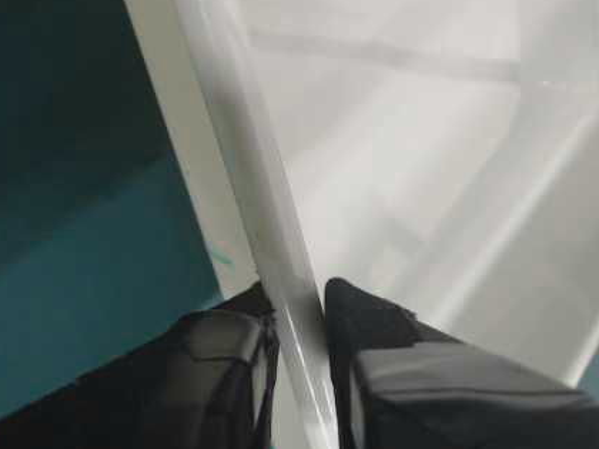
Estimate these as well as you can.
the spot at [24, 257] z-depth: 8 inches
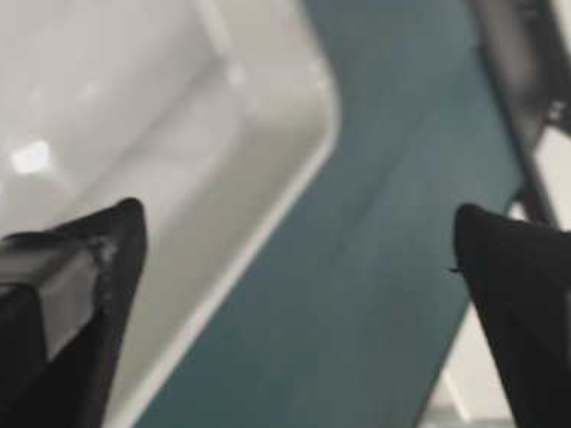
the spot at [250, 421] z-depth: 19 inches
